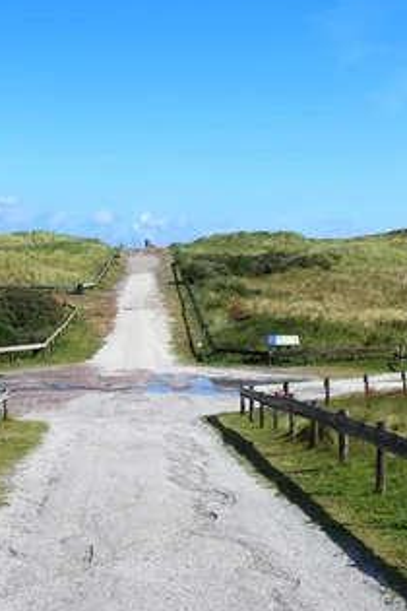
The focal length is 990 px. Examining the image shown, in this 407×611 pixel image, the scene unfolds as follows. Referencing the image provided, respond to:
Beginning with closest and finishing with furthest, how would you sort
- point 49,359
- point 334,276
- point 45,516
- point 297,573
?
1. point 297,573
2. point 45,516
3. point 49,359
4. point 334,276

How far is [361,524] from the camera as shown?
470 inches

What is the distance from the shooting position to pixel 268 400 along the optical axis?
74.6 ft

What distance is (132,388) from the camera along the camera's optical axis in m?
32.6

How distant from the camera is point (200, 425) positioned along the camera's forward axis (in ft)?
78.9

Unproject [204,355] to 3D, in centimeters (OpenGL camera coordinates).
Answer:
(3, -226, -4429)

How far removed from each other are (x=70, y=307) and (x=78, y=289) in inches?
366

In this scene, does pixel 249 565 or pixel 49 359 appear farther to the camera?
pixel 49 359

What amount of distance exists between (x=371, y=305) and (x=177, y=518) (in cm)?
4693

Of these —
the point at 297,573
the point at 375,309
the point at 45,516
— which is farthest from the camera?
the point at 375,309

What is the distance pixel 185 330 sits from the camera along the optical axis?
52.4 metres

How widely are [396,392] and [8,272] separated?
180 ft

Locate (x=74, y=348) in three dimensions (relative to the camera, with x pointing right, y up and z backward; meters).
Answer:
(-6.02, -2.00, -45.86)

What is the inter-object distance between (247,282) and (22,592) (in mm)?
63228

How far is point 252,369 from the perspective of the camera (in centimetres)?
3945

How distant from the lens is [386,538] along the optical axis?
11095mm

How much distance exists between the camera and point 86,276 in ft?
260

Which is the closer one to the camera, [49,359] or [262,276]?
[49,359]

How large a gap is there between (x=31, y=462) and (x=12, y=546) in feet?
22.3

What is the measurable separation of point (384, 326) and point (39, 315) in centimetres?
1842

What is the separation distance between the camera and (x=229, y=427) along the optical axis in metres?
23.5

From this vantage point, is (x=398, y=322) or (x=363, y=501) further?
(x=398, y=322)

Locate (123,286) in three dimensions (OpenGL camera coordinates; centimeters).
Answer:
(-603, 144, -7389)
